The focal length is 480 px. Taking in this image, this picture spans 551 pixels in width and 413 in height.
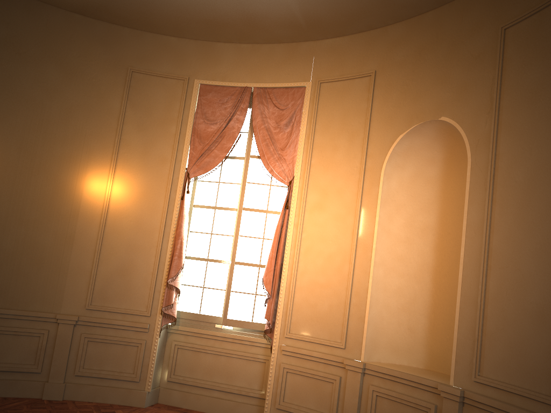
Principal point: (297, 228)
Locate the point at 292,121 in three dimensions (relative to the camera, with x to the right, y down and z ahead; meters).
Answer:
(-0.05, -1.20, 5.34)

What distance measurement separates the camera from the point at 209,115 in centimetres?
557

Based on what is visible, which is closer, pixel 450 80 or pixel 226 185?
pixel 450 80

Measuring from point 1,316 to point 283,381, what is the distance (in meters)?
3.00

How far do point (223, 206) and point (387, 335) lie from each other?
94.9 inches

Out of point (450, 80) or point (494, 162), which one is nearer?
point (494, 162)

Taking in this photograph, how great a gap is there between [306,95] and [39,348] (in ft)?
13.0

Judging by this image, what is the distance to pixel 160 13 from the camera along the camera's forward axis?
17.2 ft

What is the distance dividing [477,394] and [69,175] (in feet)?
15.2

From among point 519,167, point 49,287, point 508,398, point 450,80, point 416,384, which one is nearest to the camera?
point 508,398

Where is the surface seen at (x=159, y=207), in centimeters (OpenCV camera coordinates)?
(-158, -24, 546)

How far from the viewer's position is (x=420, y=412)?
3897 mm

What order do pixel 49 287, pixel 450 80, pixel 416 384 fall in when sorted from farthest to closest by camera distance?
pixel 49 287, pixel 450 80, pixel 416 384

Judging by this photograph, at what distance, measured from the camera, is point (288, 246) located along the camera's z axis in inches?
201

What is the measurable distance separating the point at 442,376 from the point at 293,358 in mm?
1477

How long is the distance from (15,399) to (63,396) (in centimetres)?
45

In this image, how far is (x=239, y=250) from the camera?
539 cm

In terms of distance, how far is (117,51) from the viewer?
18.3ft

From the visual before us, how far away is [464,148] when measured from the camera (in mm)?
4381

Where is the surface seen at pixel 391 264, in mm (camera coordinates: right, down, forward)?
(916, 352, 4627)

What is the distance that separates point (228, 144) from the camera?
18.1ft

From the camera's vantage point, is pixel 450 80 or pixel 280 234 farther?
pixel 280 234

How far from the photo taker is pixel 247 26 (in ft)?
17.3
